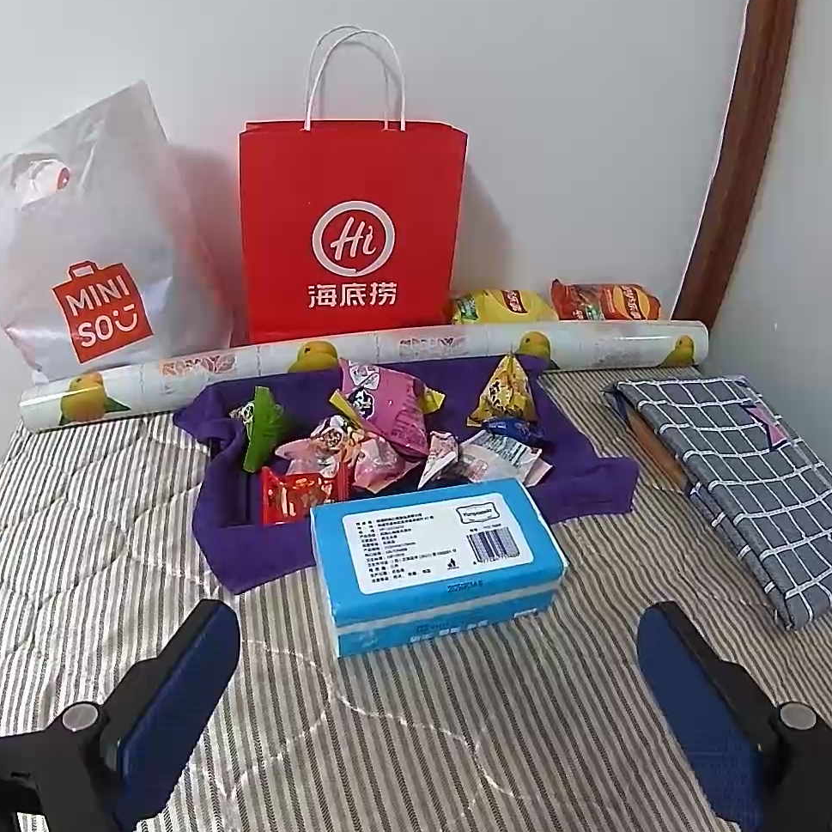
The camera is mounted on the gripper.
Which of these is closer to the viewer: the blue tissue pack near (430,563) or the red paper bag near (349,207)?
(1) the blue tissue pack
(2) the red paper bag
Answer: (1)
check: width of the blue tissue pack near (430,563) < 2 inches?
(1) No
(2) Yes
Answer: (1)
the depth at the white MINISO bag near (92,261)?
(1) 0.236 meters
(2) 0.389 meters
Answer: (2)
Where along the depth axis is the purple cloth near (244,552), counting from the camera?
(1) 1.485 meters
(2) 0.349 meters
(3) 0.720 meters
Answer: (2)
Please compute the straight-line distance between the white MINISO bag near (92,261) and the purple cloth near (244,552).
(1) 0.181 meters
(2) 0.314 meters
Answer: (2)
